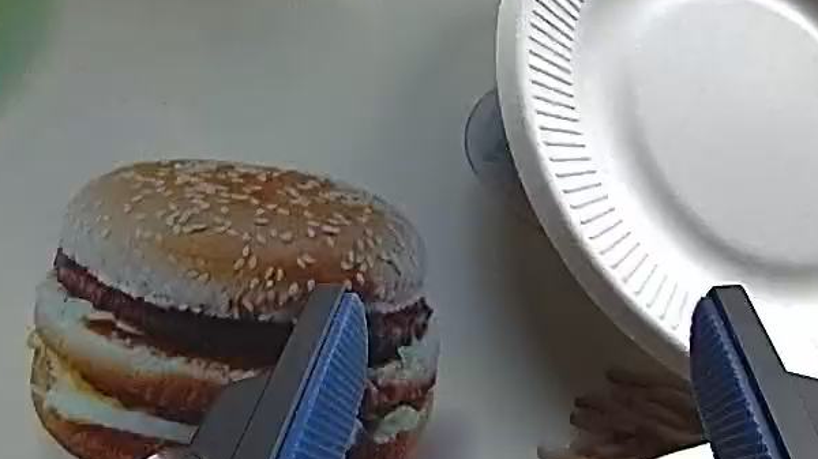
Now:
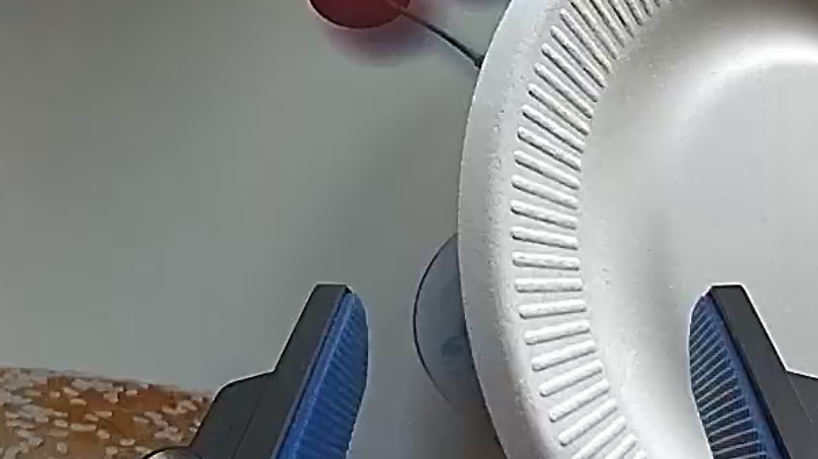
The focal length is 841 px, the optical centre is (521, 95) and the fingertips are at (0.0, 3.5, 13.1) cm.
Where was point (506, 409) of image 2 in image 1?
[537, 194]
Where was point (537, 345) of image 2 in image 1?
[557, 163]
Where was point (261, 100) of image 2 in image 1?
[360, 6]
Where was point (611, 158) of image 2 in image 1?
[592, 48]
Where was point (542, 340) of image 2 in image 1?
[559, 161]
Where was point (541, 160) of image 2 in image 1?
[545, 50]
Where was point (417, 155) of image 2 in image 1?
[466, 42]
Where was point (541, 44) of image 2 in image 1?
out of view
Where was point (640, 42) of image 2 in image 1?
out of view
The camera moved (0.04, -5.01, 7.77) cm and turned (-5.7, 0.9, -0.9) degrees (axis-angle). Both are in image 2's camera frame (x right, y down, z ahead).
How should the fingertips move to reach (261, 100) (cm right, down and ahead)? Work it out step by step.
Same point in image 1: (360, 6)
Lens distortion: small
With the camera's turn undone = (360, 6) rotated by (5.7, -0.9, 0.9) degrees = (346, -83)
Shift in y = -83 − 100 = -183 px
Pixels from centre = -83 − 95 = -178 px
Depth = (focal length × move down − pixels from centre × move ahead) ÷ shift = (841 × (-5.01) − (-178) × 7.77) ÷ (-183) = (-4213.41 − (-1383.06)) ÷ (-183) = -2830.35 ÷ (-183) = 15.5 cm
Right of the camera ≈ -5.0 cm
Down from the camera ≈ 0.1 cm
Offset = (right, down, depth) − fingertips = (-5.0, 0.1, 15.5) − (0.0, 3.5, 13.1) = (-5.0, -3.4, 2.4) cm
Between the fingers? no
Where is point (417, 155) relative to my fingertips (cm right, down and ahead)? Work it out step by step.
Same point in image 1: (466, 42)
Lens distortion: small
With the camera's turn undone = (466, 42) rotated by (5.7, -0.9, 0.9) degrees = (454, -44)
Shift in y = -44 − 155 = -199 px
Pixels from centre = -44 − 95 = -139 px
Depth = (focal length × move down − pixels from centre × move ahead) ÷ shift = (841 × (-5.01) − (-139) × 7.77) ÷ (-199) = (-4213.41 − (-1080.03)) ÷ (-199) = -3133.38 ÷ (-199) = 15.7 cm
Right of the camera = (x − centre x) × depth ÷ focal length = (417 − 521) × 15.7 ÷ 841 = -1.9 cm
Down from the camera = (y − centre y) × depth ÷ focal length = (155 − 95) × 15.7 ÷ 841 = 1.1 cm
Offset = (right, down, depth) − fingertips = (-1.9, 1.1, 15.7) − (0.0, 3.5, 13.1) = (-1.9, -2.4, 2.6) cm
Between the fingers? no
